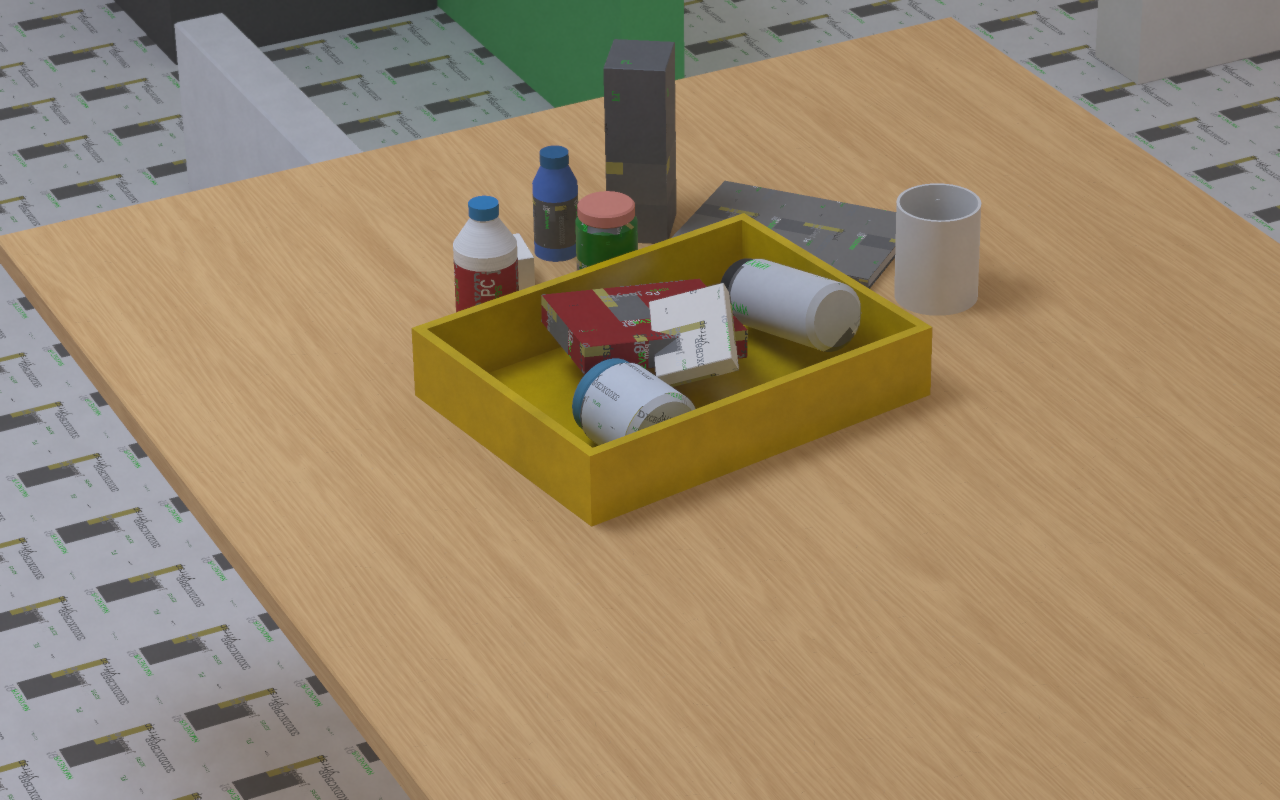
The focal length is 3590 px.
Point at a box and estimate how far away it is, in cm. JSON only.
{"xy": [642, 132], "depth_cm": 369.5}
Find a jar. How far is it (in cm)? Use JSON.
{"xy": [623, 401], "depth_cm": 332.0}
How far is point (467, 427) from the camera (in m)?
3.422
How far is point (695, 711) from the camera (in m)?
3.024
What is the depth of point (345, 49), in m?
5.838
